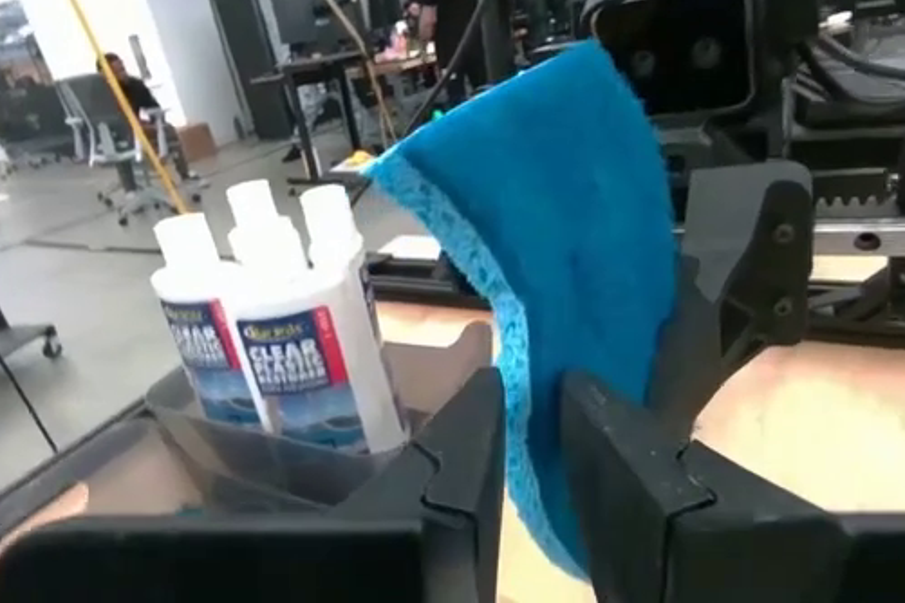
camera to the blue sponge distance pls
Answer in inches.
4.4 inches.
What's the left-right and up-down distance between where the gripper is pointing and the blue sponge? Answer in inches.
0.1 inches right and 1.4 inches up.
